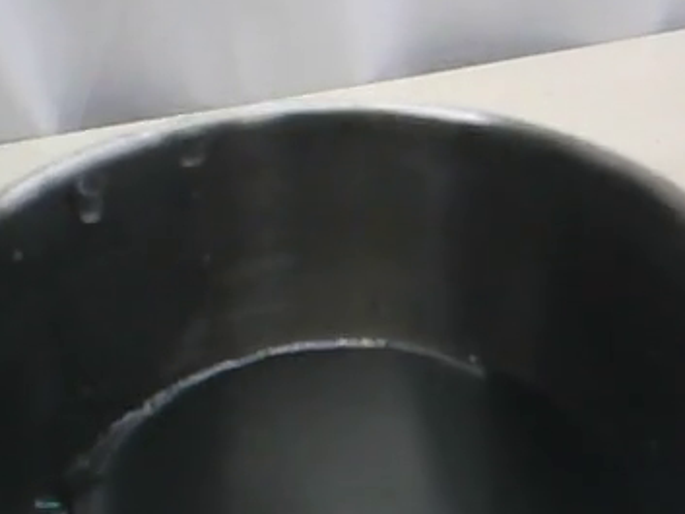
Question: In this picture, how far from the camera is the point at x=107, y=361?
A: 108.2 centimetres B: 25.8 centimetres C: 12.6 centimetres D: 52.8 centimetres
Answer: C

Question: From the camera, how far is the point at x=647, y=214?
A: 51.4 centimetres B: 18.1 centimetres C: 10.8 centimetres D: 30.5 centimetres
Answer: C

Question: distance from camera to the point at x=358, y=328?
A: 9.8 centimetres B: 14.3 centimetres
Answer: B

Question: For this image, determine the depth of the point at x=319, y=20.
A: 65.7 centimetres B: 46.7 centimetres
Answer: B

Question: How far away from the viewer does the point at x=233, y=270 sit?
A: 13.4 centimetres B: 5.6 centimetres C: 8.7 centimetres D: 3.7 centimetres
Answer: A

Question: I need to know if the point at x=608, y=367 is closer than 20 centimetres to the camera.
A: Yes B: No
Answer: A

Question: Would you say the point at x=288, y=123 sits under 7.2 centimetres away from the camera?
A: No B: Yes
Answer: A

